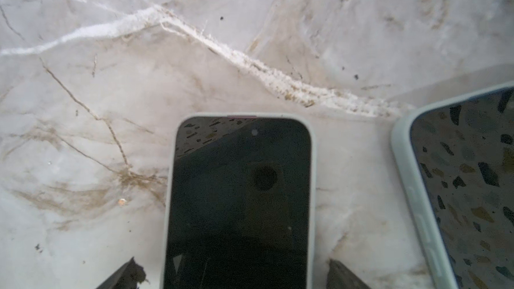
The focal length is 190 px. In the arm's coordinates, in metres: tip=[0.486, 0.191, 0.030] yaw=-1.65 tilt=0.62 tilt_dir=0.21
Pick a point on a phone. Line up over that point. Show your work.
Phone: pixel (238, 214)
Going straight down, the gripper lands at: (232, 269)
Offset right in the image ≈ 0.004 m
Offset up in the image ≈ 0.024 m
Image right, in the arm's axes = (cos(yaw), sin(yaw)) = (cos(-1.65), sin(-1.65)) = (-0.079, -0.997)
Image up, in the arm's axes = (-sin(yaw), cos(yaw)) = (0.997, -0.079)
Move = offset right × image right + offset up × image up = 0.004 × (-0.079, -0.997) + 0.024 × (0.997, -0.079) = (0.024, -0.006) m
Target = tip + move = (0.486, 0.191) + (0.024, -0.006) = (0.510, 0.185) m
Distance to move = √(0.024² + (-0.006)²) = 0.025 m
Lined up already (within 0.02 m)? 0.025 ≥ 0.02, so no
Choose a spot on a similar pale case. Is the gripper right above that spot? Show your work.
Similar pale case: pixel (422, 224)
Going straight down, the gripper lands at: (232, 269)
Offset right in the image ≈ 0.089 m
Offset up in the image ≈ 0.022 m
Image right, in the arm's axes = (cos(yaw), sin(yaw)) = (cos(-1.65), sin(-1.65)) = (-0.079, -0.997)
Image up, in the arm's axes = (-sin(yaw), cos(yaw)) = (0.997, -0.079)
Move = offset right × image right + offset up × image up = 0.089 × (-0.079, -0.997) + 0.022 × (0.997, -0.079) = (0.015, -0.090) m
Target = tip + move = (0.486, 0.191) + (0.015, -0.090) = (0.501, 0.101) m
Distance to move = √(0.015² + (-0.090)²) = 0.091 m
Lined up (within 0.02 m)? 0.091 ≥ 0.02, so no
